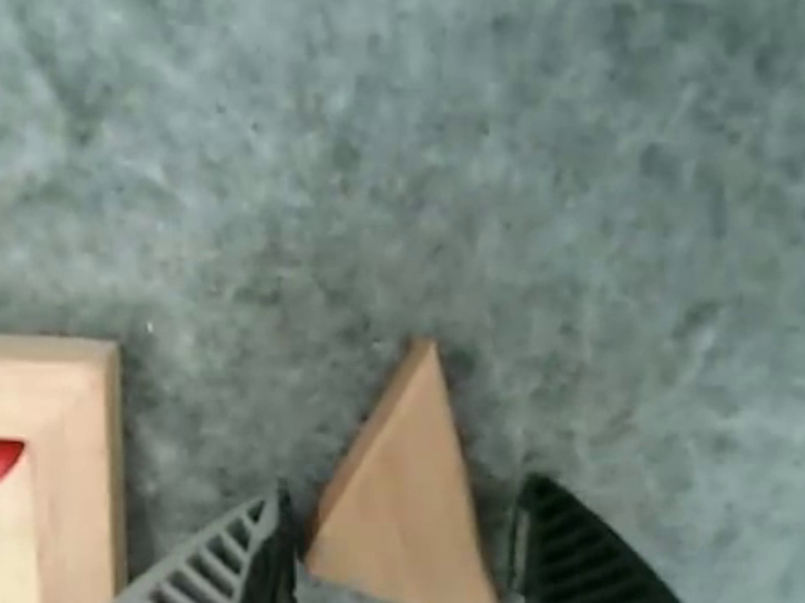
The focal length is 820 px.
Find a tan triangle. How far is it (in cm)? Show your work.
Location: (396, 537)
Opposite edges: (317, 523), (467, 487)
Size in pixels = √((467 − 317)² + (523 − 487)²) = 154 px
True size ≈ 2.1 cm
Distance = focal length × true size / size in pixels = 820 × 2.1 / 154 = 11.2 cm
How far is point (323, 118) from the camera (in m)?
0.10
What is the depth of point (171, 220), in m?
0.10
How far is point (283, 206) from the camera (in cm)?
10.2
